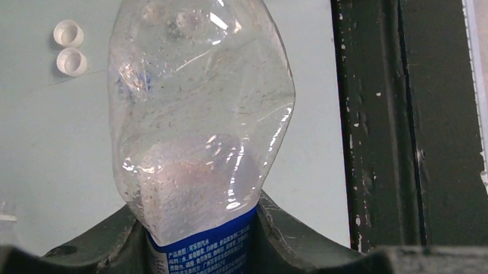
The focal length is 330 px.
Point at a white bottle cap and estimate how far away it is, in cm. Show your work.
Pixel: (70, 58)
Endpoints: (61, 51), (82, 73)
Apparent size = √((82 - 61)² + (73 - 51)²) = 30 px
True size ≈ 3.6 cm
Distance from the camera = focal length · true size / apparent size = 330 · 3.6 / 30 = 39.6 cm
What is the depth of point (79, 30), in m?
0.375
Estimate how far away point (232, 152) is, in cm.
9.5
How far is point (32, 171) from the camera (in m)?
0.371
